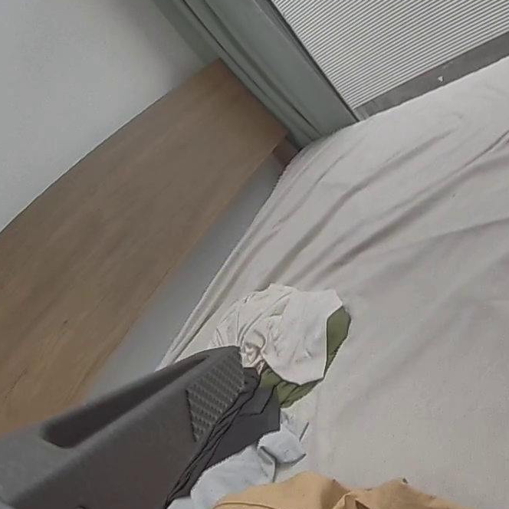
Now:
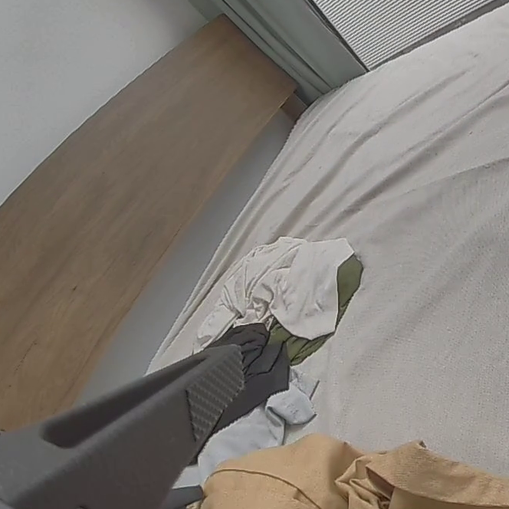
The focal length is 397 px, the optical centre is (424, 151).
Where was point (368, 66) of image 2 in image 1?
[357, 115]
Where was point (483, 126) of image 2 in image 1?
[465, 190]
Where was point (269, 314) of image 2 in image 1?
[260, 359]
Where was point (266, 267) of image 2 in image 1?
[258, 314]
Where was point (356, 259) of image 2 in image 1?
[344, 311]
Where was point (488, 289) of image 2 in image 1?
[465, 345]
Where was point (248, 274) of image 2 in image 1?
[240, 320]
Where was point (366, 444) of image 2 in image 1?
[353, 481]
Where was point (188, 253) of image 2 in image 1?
[176, 292]
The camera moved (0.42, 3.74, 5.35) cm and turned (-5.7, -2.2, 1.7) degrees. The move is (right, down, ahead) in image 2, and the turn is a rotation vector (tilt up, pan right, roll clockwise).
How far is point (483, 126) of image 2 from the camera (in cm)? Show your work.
Same point in image 1: (465, 190)
Lens distortion: small
Corrected for the turn = (465, 190) rotated by (5.7, 2.2, -1.7) degrees = (481, 149)
Disparity in y = 149 - 126 = 23 px
Pixels from centre = 149 - 151 = -2 px
Depth = (focal length · move down - pixels from centre · move ahead) / disparity = (397 · 3.74 - (-2) · 5.35) / 23 = (1484.78 - (-10.7)) / 23 = 1495.48 / 23 = 65.0 cm
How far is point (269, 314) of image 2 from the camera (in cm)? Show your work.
Same point in image 1: (260, 359)
Lens distortion: too large to triangulate
Estimated depth ≈ 56.9 cm
